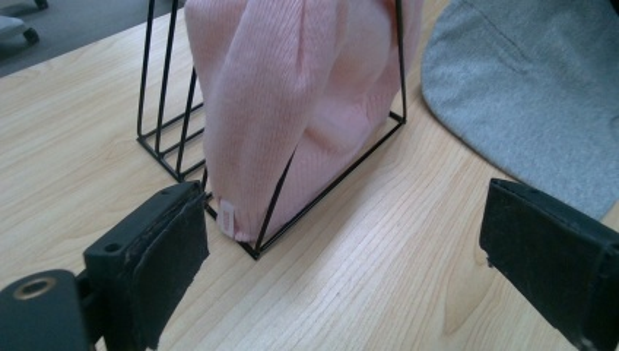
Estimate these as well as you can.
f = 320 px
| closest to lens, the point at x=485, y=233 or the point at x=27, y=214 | The point at x=485, y=233 |
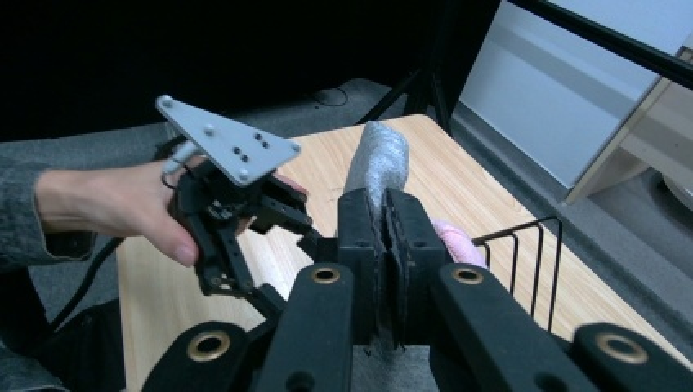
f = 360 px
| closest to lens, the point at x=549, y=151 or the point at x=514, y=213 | The point at x=514, y=213 |
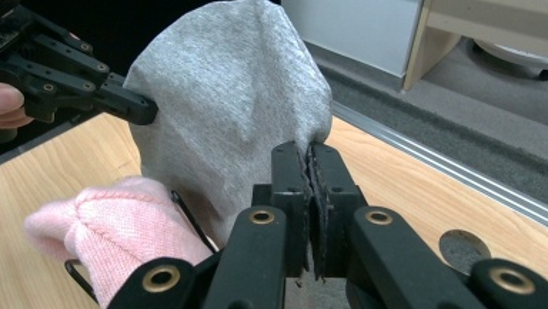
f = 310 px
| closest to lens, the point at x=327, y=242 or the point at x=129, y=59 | The point at x=327, y=242 |
